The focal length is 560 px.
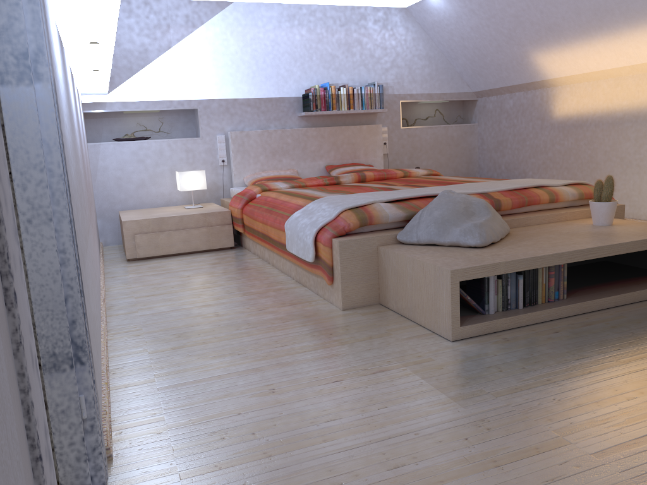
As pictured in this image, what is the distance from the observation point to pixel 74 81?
138 inches

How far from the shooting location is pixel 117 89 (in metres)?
5.07

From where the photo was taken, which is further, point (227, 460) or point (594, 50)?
point (594, 50)

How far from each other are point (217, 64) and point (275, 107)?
0.69 meters

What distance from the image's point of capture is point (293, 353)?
89.8 inches

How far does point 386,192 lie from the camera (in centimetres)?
350

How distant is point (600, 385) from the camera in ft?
6.06

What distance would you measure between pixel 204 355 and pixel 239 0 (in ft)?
13.5

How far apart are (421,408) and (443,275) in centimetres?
70

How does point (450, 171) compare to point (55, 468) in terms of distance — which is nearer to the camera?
point (55, 468)

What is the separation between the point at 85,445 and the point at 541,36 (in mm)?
4950

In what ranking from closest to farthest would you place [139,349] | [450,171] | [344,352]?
[344,352], [139,349], [450,171]

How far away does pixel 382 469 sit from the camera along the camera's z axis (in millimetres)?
1448

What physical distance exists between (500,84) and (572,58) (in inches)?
43.1

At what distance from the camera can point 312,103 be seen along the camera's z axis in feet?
18.2

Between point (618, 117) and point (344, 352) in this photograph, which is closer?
point (344, 352)

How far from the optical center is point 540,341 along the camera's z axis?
7.43 ft

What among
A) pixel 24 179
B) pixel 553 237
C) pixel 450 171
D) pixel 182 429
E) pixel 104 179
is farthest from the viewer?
pixel 450 171

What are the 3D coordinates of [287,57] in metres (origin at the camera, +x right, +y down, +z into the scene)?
(-0.36, -1.85, 5.60)

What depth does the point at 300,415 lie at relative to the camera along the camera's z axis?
1760 mm

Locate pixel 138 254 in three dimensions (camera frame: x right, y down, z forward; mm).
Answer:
(-1461, 92, 4428)

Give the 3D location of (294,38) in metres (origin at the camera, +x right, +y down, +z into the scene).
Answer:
(-0.29, -2.04, 5.60)

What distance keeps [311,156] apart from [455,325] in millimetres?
3700
